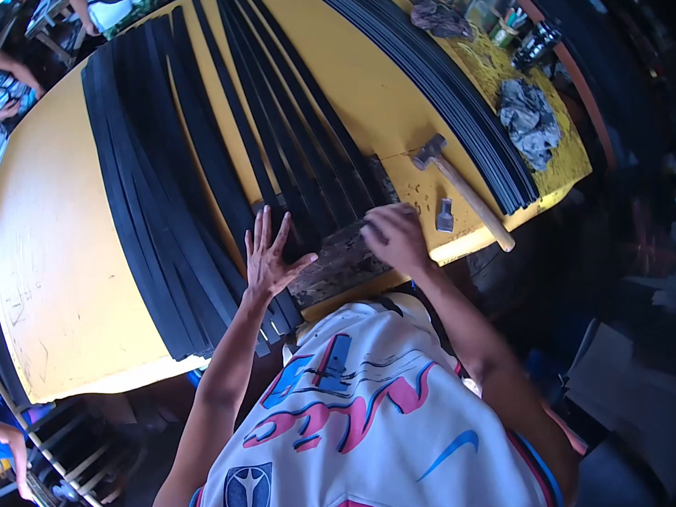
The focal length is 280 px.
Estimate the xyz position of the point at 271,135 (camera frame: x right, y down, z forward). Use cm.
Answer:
(-14.6, -27.1, 58.7)

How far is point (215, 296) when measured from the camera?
1.807 ft

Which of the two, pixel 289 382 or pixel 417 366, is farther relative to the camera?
pixel 289 382

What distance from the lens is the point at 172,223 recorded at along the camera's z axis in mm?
539

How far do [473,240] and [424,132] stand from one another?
0.285 m

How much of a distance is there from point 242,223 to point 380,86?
0.490 m

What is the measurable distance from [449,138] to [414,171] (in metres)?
0.144

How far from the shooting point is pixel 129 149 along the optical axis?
1.745 ft

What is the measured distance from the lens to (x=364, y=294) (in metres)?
0.637

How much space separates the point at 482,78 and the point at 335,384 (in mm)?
893

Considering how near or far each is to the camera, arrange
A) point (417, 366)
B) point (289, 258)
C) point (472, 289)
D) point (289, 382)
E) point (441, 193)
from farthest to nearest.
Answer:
1. point (472, 289)
2. point (441, 193)
3. point (289, 258)
4. point (289, 382)
5. point (417, 366)

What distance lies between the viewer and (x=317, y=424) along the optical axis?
0.237m

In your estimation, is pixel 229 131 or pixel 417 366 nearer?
pixel 417 366

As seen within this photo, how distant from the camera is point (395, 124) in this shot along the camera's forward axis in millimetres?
616

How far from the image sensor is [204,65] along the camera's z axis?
582mm

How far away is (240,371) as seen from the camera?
1.350 feet

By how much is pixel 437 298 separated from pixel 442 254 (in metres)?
0.214

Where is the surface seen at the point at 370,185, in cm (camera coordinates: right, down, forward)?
(7.0, -14.2, 57.5)

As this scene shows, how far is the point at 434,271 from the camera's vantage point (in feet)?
1.521

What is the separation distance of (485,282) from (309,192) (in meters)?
1.246

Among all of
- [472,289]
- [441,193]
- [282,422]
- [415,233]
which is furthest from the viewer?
[472,289]

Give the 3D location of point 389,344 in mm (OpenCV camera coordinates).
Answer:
(78, 133, 395)
